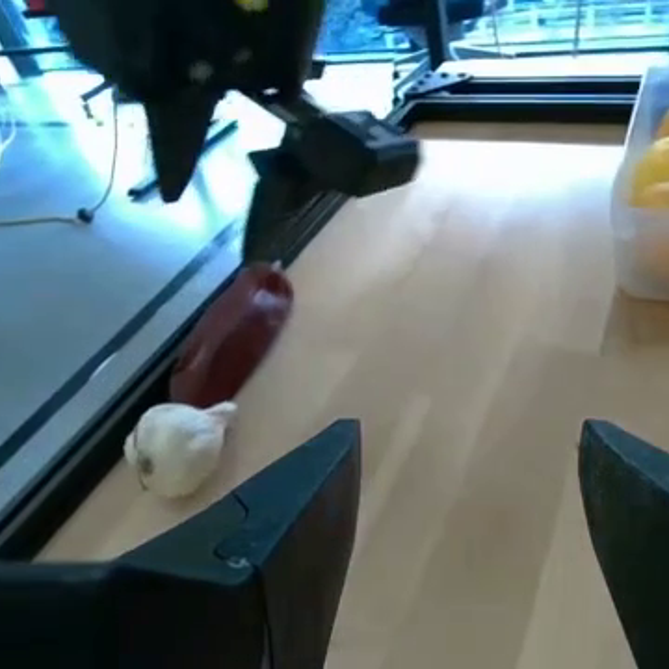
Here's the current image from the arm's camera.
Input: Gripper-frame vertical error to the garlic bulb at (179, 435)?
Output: down by 91mm
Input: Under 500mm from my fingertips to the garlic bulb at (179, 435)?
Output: yes
